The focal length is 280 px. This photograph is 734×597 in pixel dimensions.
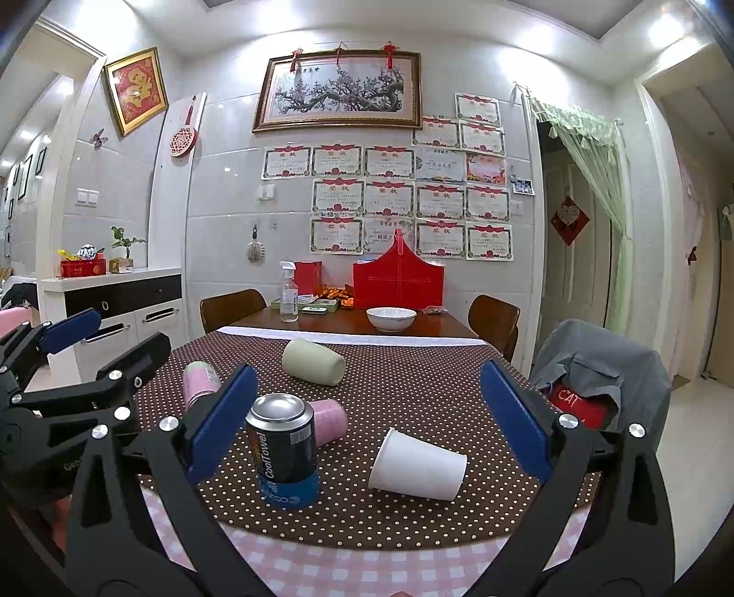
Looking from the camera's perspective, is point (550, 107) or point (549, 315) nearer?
point (550, 107)

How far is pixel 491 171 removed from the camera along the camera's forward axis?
140.7 centimetres

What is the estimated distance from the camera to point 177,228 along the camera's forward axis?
4.811 ft

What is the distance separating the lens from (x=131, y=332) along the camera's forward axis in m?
1.03

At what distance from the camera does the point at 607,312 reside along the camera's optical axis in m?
1.61

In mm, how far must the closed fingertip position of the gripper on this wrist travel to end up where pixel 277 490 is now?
200

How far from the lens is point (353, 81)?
53.63 inches

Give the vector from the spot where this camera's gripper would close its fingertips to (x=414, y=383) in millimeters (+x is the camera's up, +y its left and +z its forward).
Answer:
(-162, -92, 407)

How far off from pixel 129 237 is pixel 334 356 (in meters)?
1.71

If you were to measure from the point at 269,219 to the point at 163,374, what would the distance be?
3.790 ft

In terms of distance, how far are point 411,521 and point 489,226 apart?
149.1 cm

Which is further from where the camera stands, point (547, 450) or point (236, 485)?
point (236, 485)

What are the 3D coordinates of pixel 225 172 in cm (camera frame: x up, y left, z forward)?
(66.2, 85.2, 144.9)

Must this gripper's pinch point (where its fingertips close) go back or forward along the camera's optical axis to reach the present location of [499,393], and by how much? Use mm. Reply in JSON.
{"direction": "back", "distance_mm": 35}

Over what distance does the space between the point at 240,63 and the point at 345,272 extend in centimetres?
166.2

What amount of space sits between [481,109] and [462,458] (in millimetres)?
1761

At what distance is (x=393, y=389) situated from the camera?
0.51 m

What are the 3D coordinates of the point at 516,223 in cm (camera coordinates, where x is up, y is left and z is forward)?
(34.0, -84.1, 143.2)

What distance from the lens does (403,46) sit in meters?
1.34

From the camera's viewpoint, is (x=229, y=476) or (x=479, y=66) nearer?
(x=229, y=476)

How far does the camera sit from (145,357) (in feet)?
0.35

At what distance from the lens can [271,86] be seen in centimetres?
137.3

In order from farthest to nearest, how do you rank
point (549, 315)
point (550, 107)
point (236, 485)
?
1. point (549, 315)
2. point (550, 107)
3. point (236, 485)

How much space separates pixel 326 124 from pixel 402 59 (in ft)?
2.18

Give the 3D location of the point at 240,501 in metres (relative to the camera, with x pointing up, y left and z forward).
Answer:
(-0.225, 0.132, 0.205)

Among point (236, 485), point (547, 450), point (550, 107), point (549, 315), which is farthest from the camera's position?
point (549, 315)

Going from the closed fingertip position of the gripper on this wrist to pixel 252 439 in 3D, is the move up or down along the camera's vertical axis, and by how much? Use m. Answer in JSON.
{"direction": "down", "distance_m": 0.101}
